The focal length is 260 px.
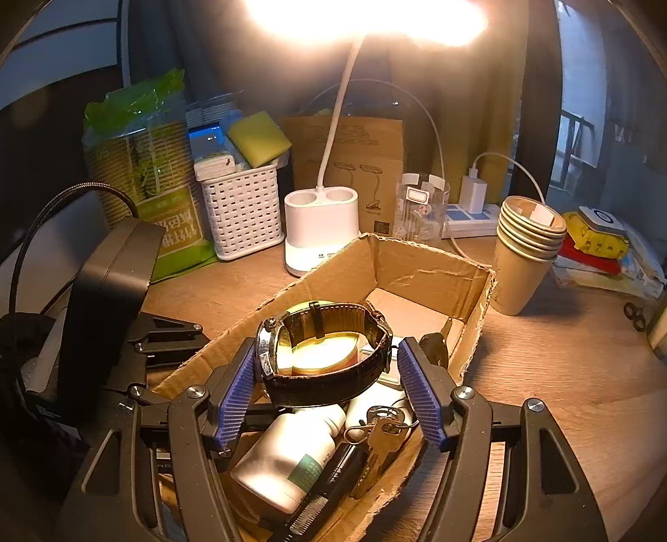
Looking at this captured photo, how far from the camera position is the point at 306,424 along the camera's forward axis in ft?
0.423

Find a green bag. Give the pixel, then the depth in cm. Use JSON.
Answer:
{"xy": [152, 174], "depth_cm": 22.7}

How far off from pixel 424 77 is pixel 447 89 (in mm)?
40

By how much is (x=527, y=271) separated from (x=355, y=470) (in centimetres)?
21.9

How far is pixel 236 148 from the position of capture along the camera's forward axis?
0.886ft

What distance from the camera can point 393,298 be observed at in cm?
26.2

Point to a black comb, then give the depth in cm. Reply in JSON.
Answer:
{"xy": [329, 485], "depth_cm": 11.2}

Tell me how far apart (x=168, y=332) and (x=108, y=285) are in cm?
12.1

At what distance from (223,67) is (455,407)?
1.871ft

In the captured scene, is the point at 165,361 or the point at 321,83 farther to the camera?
the point at 321,83

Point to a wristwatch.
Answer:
(329, 359)

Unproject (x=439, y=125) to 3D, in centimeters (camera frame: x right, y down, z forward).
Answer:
(16.3, -22.3, 32.8)

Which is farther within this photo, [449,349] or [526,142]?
[526,142]

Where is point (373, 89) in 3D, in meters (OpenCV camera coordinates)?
(0.061, -0.274, 0.320)

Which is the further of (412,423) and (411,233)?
(411,233)

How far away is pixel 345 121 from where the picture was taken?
0.860 feet

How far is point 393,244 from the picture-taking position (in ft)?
0.782

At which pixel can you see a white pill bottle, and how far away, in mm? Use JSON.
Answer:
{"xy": [287, 456], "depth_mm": 109}

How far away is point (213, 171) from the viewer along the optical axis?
252mm

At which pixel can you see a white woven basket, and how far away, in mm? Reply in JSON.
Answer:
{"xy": [243, 212], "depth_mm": 301}

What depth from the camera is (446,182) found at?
0.869 feet

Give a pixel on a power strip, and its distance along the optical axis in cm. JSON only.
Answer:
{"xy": [472, 216], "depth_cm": 36.3}

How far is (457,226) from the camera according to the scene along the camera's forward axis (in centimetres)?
34.8
